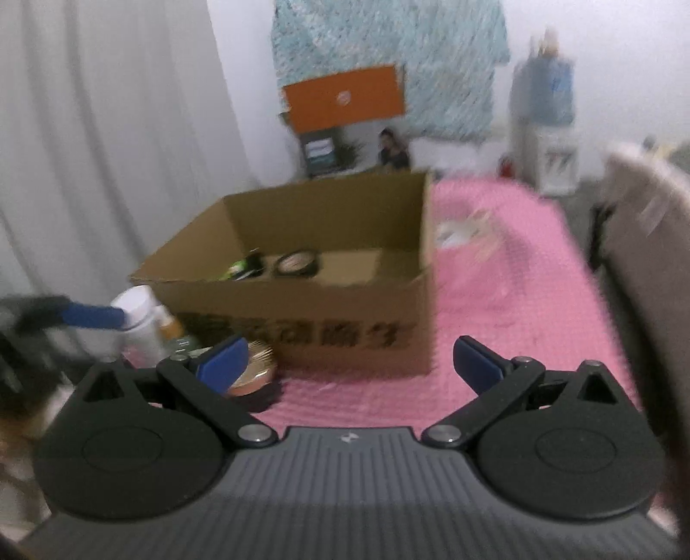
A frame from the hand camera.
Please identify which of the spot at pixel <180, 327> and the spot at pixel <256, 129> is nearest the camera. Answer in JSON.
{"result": "spot at pixel <180, 327>"}

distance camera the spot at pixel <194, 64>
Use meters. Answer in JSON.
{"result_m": 1.18}

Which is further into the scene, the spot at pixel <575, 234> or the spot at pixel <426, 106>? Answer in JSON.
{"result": "spot at pixel <426, 106>"}

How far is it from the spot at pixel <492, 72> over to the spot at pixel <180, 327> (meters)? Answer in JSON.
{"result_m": 1.81}

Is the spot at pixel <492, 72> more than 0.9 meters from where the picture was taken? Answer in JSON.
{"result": true}

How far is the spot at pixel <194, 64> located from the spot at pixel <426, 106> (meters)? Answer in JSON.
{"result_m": 1.25}

